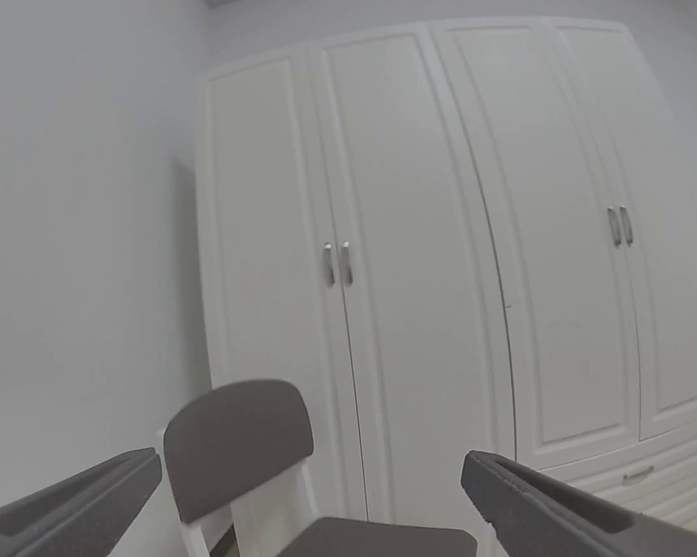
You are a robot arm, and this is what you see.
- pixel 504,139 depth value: 85cm
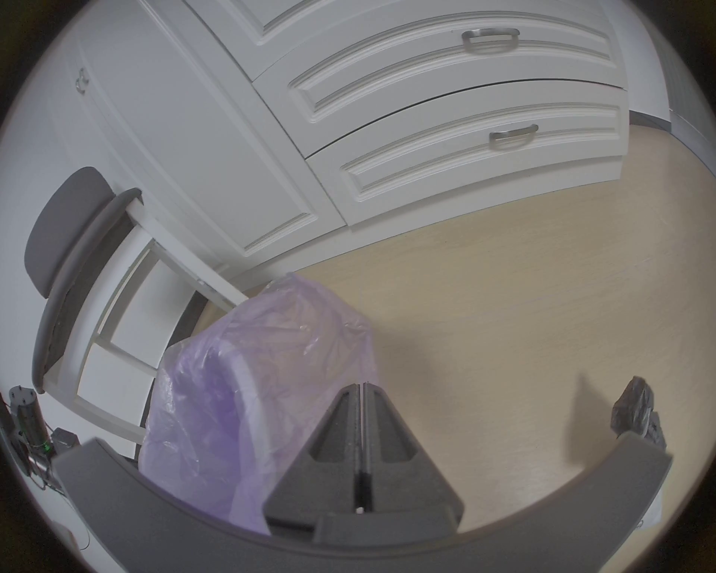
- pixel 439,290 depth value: 33cm
